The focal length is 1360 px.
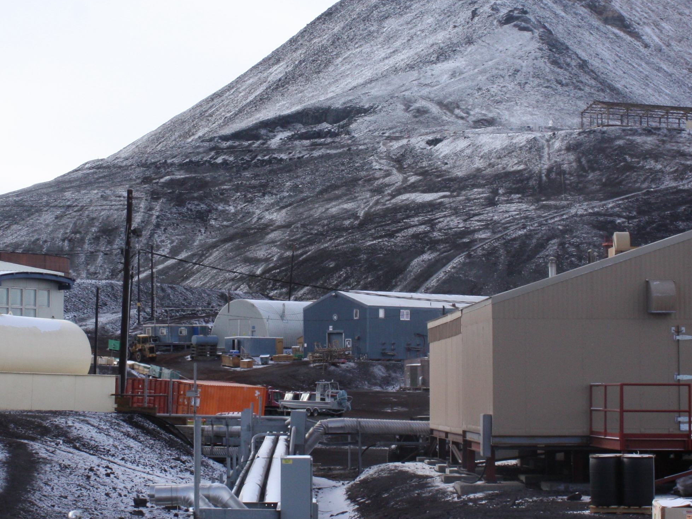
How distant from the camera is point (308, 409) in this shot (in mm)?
49984

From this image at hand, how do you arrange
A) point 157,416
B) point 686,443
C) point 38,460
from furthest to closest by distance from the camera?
point 157,416 > point 38,460 > point 686,443

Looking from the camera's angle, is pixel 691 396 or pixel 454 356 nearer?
pixel 691 396

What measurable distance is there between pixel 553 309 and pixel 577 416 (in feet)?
6.88

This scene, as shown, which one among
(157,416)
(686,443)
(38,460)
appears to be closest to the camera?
(686,443)

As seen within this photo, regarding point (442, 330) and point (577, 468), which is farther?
point (442, 330)

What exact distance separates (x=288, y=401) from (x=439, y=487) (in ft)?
77.6

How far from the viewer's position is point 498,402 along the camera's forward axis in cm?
2675

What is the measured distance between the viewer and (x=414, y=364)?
237ft

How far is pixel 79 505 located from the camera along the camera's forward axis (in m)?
27.4

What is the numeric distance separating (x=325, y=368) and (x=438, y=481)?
46473mm

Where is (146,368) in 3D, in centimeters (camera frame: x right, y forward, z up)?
(-929, 6285, -510)

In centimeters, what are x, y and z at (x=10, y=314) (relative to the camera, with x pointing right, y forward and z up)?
(-1146, 4573, -190)

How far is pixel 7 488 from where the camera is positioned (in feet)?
88.8

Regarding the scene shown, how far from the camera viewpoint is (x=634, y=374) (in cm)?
2689

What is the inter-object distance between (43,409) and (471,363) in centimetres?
1533

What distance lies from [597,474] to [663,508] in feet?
22.4

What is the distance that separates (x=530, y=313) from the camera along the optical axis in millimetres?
26912

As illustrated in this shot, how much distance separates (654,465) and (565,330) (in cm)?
416

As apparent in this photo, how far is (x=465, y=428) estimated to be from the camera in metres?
30.1

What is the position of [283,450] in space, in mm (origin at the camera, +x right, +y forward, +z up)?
(-1263, 27145, -3792)

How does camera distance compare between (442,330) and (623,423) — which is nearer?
(623,423)

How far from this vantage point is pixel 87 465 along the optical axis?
31.6 meters
